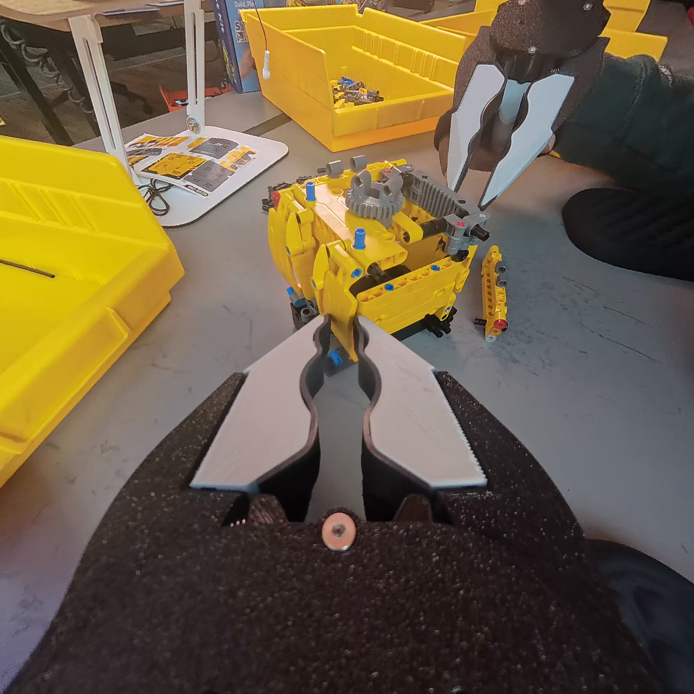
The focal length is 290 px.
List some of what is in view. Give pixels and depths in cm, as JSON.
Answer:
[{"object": "table", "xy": [563, 413], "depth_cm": 19.3}, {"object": "yellow brick model", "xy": [375, 270], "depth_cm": 12.8}]

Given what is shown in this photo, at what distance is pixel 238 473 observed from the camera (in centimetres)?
6.5

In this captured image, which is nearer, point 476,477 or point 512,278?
point 476,477

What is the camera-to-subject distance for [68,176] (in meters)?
0.181

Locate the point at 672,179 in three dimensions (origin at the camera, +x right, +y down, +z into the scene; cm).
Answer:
(33.5, -17.3, 30.0)

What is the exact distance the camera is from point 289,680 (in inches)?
1.47

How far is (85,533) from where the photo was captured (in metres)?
0.148

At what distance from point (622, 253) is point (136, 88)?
11.763 ft

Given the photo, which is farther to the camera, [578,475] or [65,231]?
[65,231]

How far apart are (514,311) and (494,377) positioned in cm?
7.3

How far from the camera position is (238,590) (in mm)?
45

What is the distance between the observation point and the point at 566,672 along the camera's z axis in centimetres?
3.8

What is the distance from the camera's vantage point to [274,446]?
0.072 m

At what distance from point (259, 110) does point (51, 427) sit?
550 mm

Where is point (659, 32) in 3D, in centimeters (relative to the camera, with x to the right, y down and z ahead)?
(73.1, -73.5, 68.1)

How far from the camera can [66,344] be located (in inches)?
5.93

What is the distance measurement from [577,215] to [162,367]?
41.5cm

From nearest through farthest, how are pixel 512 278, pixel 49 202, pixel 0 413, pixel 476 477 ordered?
pixel 476 477, pixel 0 413, pixel 49 202, pixel 512 278
